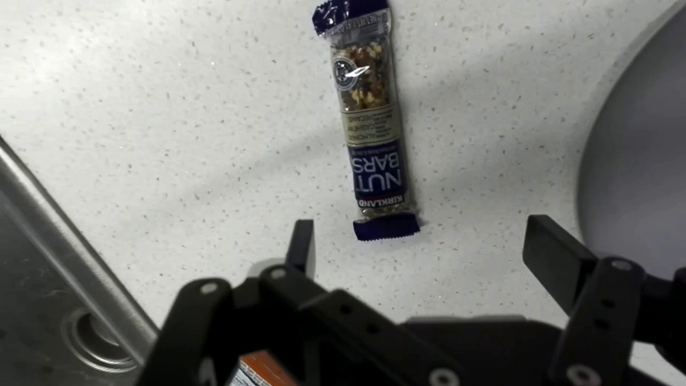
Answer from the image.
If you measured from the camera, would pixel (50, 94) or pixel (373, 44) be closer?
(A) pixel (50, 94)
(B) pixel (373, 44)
B
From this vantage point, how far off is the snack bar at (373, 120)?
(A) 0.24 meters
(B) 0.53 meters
A
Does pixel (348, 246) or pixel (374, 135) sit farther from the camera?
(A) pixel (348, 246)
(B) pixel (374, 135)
A
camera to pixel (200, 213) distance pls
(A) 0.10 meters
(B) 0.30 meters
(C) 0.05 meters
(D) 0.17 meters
B
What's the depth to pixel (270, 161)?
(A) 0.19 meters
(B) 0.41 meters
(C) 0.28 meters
C
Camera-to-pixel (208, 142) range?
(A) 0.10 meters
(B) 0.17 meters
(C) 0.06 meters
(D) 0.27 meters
D
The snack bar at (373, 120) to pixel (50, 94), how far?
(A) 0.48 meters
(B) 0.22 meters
B
